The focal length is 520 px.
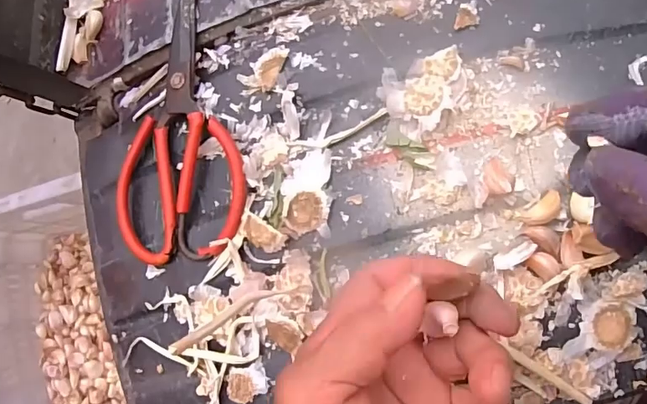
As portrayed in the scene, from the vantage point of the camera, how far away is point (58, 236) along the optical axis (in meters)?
0.74

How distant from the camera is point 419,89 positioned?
0.30 meters

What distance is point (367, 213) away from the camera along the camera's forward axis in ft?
0.99

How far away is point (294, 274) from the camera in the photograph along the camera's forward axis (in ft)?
1.00

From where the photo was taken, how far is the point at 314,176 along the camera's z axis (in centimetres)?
30.7

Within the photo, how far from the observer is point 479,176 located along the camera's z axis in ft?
0.94

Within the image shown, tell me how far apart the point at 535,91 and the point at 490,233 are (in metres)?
0.09

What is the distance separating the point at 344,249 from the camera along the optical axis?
0.30 m

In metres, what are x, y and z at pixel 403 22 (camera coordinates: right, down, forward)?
(0.045, -0.115, 0.312)

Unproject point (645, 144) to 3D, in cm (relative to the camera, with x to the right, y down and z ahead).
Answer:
(10.7, -2.4, 15.1)

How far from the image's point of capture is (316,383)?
0.17 metres

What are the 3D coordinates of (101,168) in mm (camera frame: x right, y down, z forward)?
(-170, -32, 368)

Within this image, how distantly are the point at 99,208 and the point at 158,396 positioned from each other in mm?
142

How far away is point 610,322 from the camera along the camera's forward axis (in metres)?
0.25
